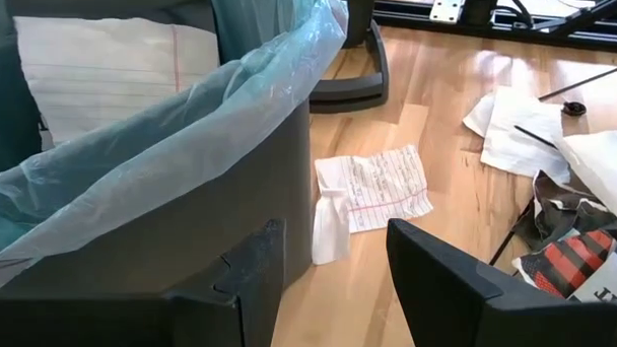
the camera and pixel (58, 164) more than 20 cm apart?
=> No
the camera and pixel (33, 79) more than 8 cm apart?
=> Yes
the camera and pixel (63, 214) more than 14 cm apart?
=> No
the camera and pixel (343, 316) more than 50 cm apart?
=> No
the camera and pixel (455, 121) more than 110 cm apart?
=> No
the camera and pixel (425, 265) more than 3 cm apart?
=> Yes
